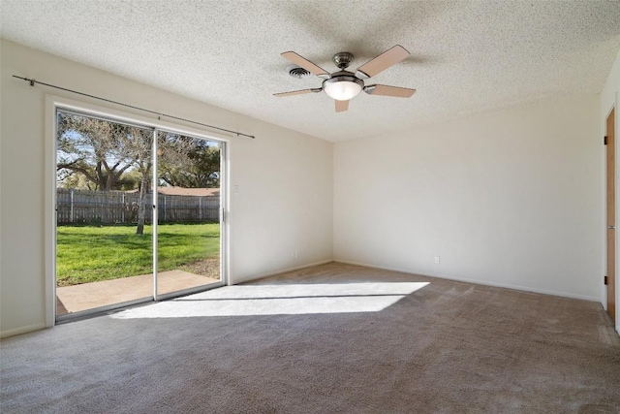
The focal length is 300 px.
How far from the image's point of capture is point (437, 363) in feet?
7.43

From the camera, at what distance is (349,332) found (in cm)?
283

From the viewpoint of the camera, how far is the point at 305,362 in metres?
2.29

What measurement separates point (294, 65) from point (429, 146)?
9.98ft

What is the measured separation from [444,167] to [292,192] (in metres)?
2.61

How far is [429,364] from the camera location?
7.39 ft

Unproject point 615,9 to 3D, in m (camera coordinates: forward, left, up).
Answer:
(2.16, -2.18, 1.41)

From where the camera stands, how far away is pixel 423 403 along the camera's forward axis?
5.90 ft

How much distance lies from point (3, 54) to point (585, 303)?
21.4 ft

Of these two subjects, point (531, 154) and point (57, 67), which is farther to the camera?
point (531, 154)

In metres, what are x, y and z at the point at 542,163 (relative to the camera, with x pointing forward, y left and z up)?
(4.09, -3.13, 0.59)

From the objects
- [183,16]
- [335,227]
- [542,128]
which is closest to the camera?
[183,16]

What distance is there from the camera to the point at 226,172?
4.55 m

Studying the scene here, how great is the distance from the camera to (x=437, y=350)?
8.09 feet

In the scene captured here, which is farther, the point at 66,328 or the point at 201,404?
the point at 66,328

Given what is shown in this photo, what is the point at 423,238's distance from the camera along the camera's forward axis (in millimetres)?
5172

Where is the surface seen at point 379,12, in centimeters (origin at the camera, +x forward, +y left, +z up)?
(222, -51, 143)

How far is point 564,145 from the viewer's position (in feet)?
12.9

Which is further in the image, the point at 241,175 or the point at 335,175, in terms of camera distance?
the point at 335,175

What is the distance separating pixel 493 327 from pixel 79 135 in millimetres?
4636

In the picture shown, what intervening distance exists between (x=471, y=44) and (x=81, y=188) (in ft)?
13.3

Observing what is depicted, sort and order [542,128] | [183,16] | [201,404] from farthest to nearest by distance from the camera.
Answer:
[542,128] > [183,16] > [201,404]

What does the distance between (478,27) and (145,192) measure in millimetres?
3775
